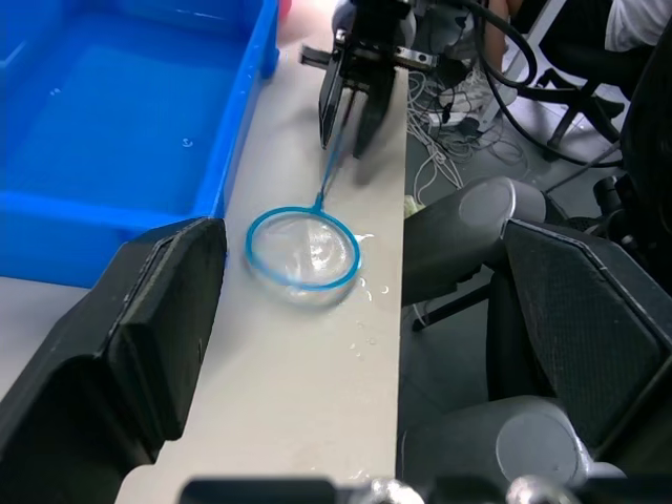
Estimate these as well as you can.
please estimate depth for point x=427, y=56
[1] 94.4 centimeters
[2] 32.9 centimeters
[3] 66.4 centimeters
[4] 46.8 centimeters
[2] 32.9 centimeters
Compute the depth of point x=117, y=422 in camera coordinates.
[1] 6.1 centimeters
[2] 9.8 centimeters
[1] 6.1 centimeters
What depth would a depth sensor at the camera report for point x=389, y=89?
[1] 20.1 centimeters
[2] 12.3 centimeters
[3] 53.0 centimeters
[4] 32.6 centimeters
[4] 32.6 centimeters
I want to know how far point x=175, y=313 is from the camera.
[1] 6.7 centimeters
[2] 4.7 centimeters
[1] 6.7 centimeters
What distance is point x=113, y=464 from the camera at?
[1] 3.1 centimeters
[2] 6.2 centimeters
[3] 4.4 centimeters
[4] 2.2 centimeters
[2] 6.2 centimeters
